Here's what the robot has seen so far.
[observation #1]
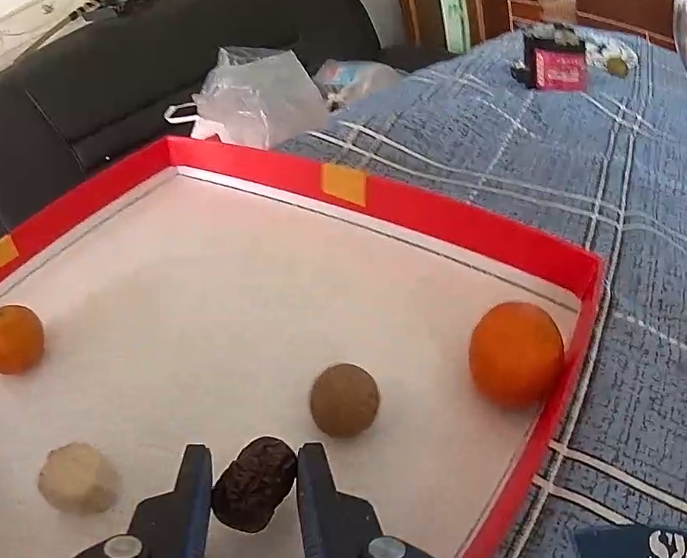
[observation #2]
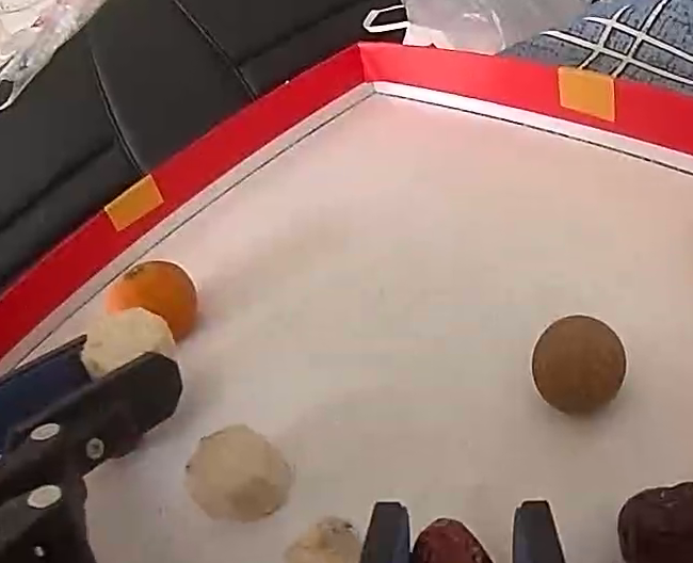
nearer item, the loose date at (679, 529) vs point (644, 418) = loose date at (679, 529)
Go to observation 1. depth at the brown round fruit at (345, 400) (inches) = 5.3
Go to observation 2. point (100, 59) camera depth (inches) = 35.6
